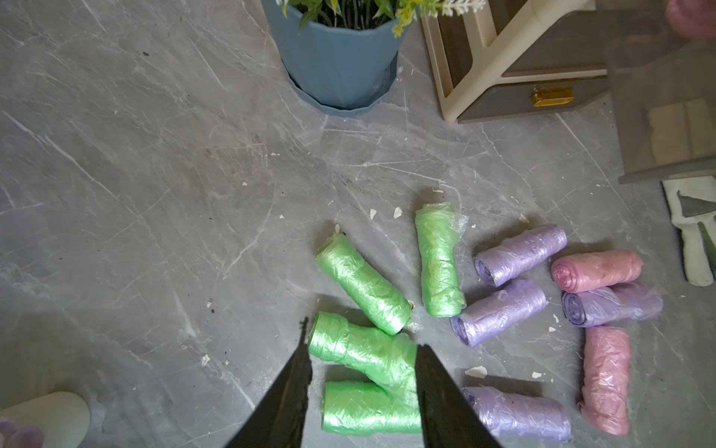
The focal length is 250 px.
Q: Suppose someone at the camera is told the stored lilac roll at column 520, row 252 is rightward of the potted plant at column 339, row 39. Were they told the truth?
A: yes
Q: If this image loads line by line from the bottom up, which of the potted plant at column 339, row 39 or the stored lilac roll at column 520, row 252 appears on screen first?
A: the stored lilac roll
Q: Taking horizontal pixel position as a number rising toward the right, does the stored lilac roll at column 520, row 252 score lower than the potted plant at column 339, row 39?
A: no
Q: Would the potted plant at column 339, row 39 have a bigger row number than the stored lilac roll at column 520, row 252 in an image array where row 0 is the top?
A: no
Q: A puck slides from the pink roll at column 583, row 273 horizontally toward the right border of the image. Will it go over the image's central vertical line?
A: no
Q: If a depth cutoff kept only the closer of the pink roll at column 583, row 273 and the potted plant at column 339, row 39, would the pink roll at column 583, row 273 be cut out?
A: yes
